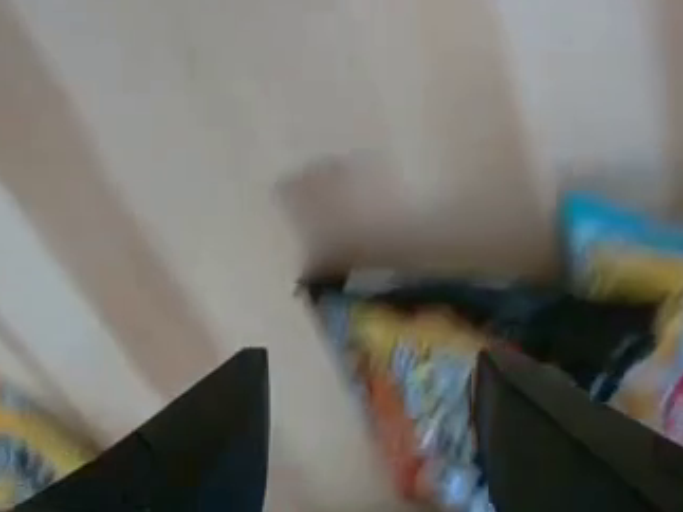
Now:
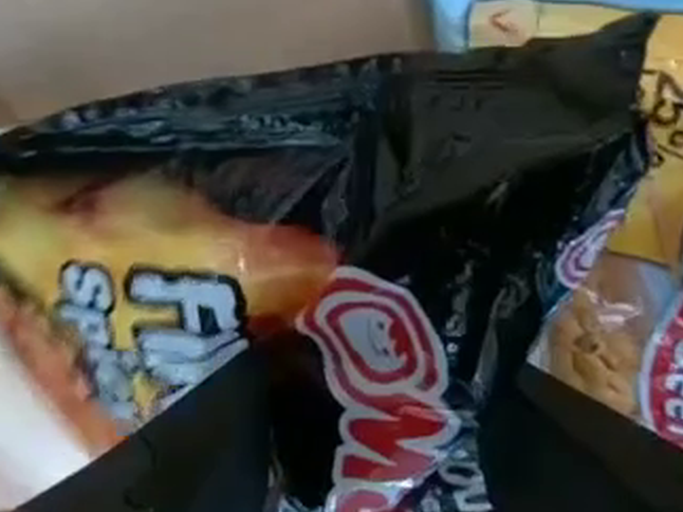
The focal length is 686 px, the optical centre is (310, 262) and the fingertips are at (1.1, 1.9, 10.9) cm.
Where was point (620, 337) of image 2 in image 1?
[648, 397]
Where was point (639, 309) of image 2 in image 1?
[655, 387]
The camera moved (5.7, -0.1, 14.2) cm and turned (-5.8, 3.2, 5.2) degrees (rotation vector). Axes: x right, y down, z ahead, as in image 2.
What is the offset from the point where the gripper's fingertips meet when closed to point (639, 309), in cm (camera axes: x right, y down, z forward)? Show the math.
Same point in image 1: (655, 387)
Lens distortion: small, but the point shifts too little to triangulate reliably
Estimated depth ~ 10.6 cm
Right of the camera = (x - centre x) * depth / focal length = (639 - 310) * 10.6 / 686 = 5.1 cm
Down from the camera = (y - centre y) * depth / focal length = (309 - 262) * 10.6 / 686 = 0.7 cm
From the fingertips = (right, down, depth) - fingertips = (5.1, 0.7, 10.6) - (1.1, 1.9, 10.9) = (4.0, -1.2, -0.3) cm
Between the fingers? maybe
